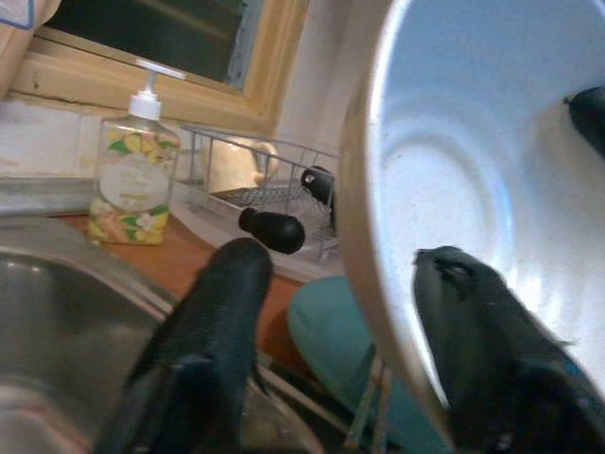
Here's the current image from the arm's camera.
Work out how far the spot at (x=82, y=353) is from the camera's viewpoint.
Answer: 330 mm
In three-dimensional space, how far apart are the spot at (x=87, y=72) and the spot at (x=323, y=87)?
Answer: 535 mm
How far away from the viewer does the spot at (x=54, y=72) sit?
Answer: 401 mm
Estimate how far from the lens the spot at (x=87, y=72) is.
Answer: 434 mm
